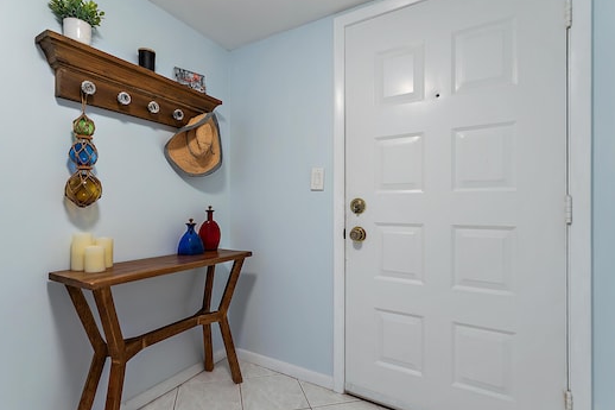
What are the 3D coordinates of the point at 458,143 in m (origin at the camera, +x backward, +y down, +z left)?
(-1.50, -0.27, -0.67)

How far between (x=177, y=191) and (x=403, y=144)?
49.2 inches

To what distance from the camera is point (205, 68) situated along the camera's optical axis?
202 centimetres

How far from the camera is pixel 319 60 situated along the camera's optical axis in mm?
1872

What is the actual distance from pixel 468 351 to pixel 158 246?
1.60m

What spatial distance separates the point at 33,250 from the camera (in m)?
1.18

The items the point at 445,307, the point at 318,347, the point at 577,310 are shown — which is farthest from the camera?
the point at 318,347

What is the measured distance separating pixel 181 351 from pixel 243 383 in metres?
0.42

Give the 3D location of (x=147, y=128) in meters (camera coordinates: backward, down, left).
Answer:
(-1.63, -0.39, 0.83)

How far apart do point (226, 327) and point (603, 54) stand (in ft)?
6.73

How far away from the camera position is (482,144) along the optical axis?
1451 mm

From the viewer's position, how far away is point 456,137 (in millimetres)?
1506

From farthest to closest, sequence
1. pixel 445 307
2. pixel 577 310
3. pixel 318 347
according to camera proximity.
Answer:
pixel 318 347, pixel 445 307, pixel 577 310

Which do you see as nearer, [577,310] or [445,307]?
[577,310]

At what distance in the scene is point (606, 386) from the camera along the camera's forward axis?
123 cm

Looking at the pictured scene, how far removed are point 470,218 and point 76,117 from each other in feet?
5.80

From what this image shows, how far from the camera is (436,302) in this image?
1.53 metres

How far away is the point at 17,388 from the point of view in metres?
1.12

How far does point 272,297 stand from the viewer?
201 centimetres

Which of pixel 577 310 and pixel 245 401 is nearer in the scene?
pixel 577 310

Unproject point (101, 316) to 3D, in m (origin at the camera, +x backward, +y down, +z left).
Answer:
(-1.12, 0.41, 0.76)

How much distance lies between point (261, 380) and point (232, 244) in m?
0.88

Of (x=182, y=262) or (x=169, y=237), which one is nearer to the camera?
(x=182, y=262)
